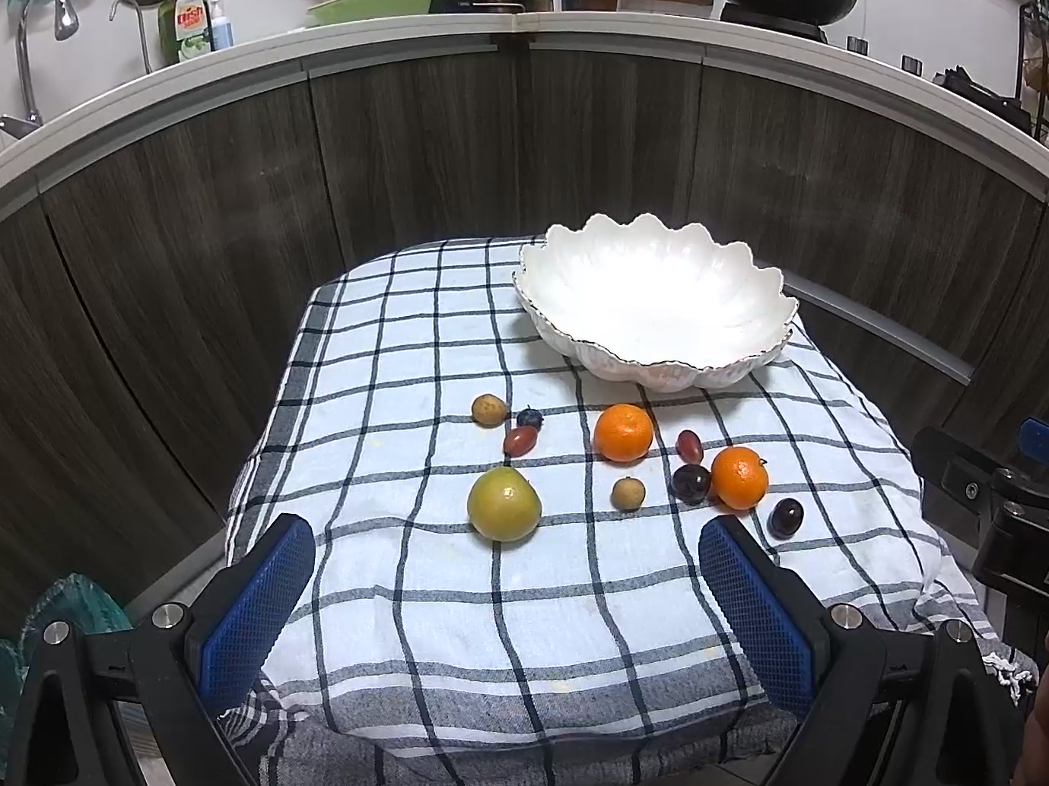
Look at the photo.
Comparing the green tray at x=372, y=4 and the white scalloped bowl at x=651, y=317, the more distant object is the green tray.
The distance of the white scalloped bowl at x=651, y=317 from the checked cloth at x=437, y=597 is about 35.3 cm.
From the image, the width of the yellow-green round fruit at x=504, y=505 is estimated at 4.7 cm.
